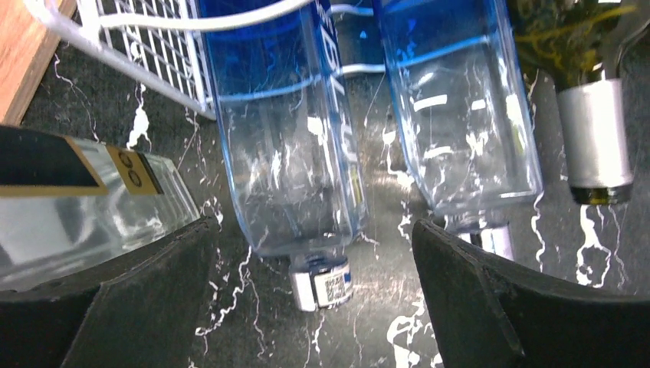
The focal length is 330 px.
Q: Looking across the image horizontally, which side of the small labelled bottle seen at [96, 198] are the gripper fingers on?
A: right
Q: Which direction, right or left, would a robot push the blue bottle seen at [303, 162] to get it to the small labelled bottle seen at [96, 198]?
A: left
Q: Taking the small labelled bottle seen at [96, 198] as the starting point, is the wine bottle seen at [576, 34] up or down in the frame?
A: up
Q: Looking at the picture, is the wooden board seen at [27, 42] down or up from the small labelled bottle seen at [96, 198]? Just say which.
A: up
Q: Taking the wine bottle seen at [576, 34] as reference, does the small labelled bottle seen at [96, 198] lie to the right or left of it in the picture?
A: left
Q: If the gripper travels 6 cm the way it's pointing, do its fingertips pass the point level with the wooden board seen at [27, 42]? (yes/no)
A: no
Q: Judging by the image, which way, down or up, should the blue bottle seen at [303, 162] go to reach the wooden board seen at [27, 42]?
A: up
